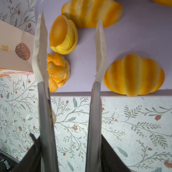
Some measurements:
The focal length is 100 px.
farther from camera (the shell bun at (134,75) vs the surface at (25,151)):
The surface at (25,151).
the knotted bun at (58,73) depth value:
21.0 centimeters.
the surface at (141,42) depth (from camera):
19.4 centimeters.
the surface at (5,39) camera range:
20.0 centimeters.
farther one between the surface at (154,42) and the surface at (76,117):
The surface at (76,117).
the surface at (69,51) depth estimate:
20.2 centimeters.
